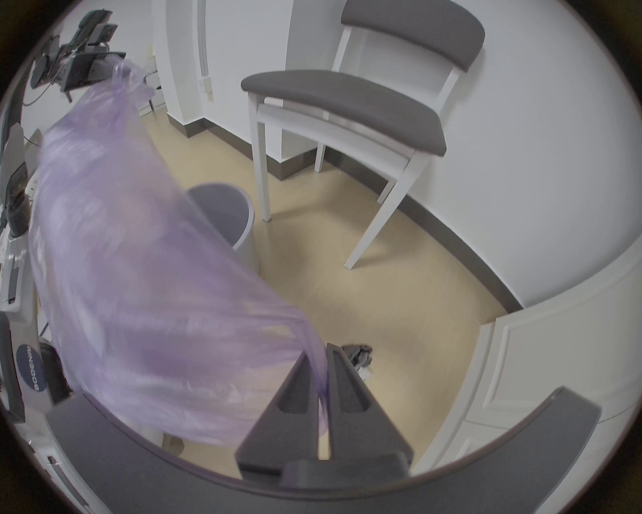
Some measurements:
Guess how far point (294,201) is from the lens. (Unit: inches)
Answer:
around 26.2 in
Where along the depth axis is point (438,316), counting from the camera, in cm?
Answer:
around 53.3 cm
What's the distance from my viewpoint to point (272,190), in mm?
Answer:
around 677 mm
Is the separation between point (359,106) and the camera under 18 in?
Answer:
yes
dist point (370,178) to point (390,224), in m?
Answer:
around 0.231 m
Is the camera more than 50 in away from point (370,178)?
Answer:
no
